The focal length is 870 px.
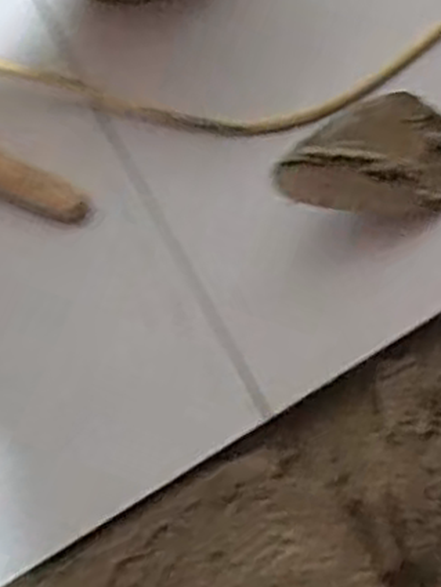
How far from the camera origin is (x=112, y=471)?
0.58 metres

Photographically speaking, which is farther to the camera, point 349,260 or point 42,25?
point 42,25

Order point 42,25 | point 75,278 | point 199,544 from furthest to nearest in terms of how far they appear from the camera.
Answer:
point 42,25
point 75,278
point 199,544

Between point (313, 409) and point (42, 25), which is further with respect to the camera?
point (42, 25)

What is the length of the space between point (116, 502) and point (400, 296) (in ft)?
0.72

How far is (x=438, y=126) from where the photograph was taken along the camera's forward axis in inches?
23.30

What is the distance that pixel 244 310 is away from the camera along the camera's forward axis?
595mm

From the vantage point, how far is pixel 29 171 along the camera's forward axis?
63.4cm

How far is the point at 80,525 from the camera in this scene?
57.2cm

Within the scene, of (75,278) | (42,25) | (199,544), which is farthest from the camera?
(42,25)

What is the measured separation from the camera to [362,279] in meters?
0.58

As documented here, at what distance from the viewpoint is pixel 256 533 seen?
55.7 centimetres

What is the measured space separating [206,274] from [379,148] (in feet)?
0.48

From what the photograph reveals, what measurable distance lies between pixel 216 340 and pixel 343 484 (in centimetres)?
12.2

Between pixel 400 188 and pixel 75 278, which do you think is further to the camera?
pixel 75 278

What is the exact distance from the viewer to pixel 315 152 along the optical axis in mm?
558

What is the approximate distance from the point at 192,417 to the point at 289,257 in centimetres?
12.2

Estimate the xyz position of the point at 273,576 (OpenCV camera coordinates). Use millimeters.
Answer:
(33, 165, 546)

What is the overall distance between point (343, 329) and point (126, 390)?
0.15 meters

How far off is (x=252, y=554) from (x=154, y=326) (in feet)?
0.52

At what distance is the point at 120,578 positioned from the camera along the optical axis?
563 millimetres

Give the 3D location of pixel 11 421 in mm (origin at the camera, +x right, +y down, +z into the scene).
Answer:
(-133, 80, 609)

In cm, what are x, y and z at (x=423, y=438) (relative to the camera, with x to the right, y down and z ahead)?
(12.6, 8.9, 54.5)
